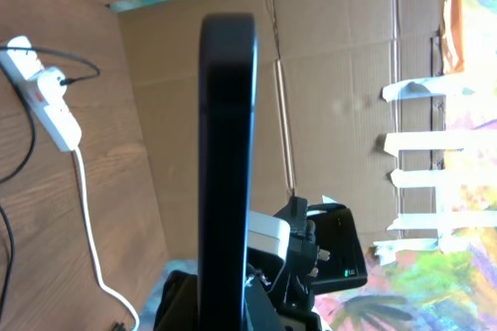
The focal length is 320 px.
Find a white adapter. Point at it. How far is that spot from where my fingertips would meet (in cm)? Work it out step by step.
Where the fingertips would meet: at (204, 291), depth: about 9.5 cm
White adapter: at (38, 81), depth: about 50.7 cm
Forward = object depth - fingertip depth = 50.7 - 9.5 = 41.2 cm
Right of the fingertips: about -26.7 cm
Down from the fingertips: about -18.5 cm
Total distance = sqrt(forward^2 + right^2 + down^2) = sqrt(41.2^2 + (-26.7)^2 + (-18.5)^2) = 52.5 cm
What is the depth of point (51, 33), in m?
0.634
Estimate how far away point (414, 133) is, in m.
0.900
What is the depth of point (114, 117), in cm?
85.6
